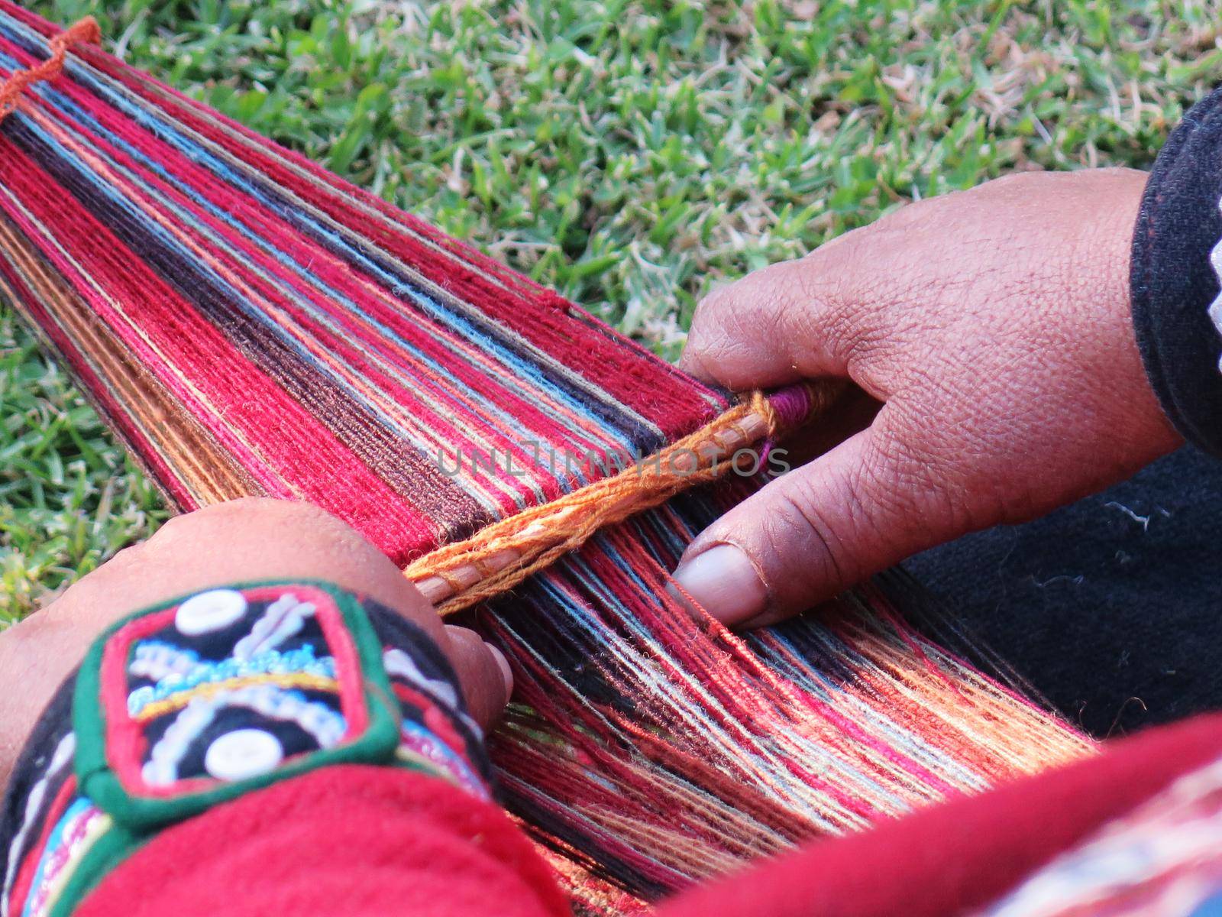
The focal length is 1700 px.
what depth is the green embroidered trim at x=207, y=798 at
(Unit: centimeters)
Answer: 41.1
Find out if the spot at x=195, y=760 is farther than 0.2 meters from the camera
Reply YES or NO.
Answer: YES
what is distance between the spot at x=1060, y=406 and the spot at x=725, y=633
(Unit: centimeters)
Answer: 14.0
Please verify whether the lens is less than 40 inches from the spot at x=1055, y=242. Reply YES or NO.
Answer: YES
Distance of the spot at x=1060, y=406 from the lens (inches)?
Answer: 23.2
